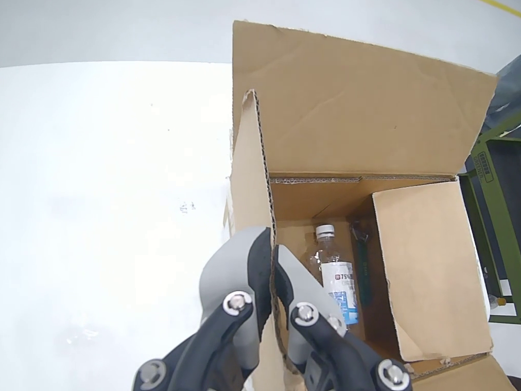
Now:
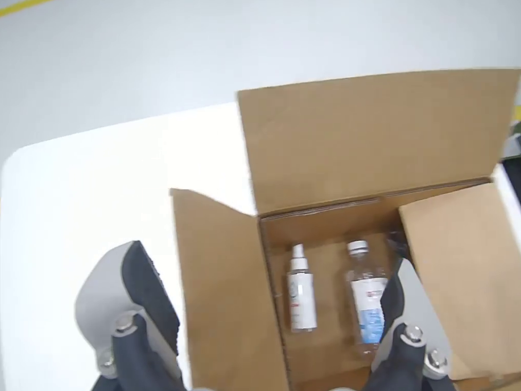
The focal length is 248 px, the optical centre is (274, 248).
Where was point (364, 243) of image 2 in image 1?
[331, 228]
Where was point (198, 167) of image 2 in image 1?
[165, 125]
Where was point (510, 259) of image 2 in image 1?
[464, 254]
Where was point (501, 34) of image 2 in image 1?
[466, 61]
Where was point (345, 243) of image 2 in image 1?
[313, 227]
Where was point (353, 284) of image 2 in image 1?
[322, 266]
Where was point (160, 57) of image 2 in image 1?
[130, 9]
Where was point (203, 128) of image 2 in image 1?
[175, 84]
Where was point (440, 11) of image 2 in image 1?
[417, 28]
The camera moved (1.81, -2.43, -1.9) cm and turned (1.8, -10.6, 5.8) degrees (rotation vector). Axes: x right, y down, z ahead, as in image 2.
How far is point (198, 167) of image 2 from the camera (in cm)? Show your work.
Same point in image 1: (165, 125)
Lens distortion: small
Without the rotation = (165, 125) rotated by (-1.8, 10.6, -5.8) degrees = (207, 150)
Shift in y = 150 - 167 = -17 px
Pixels from centre = 150 - 248 = -98 px
Depth = (focal length * move down - pixels from centre * move ahead) / shift = (248 * (-2.43) - (-98) * (-1.9)) / (-17) = (-602.64 - 186.2) / (-17) = -788.84 / (-17) = 46.4 cm
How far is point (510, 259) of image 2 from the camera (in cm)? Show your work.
Same point in image 1: (464, 254)
Lens distortion: too large to triangulate
Depth ~ 28.0 cm
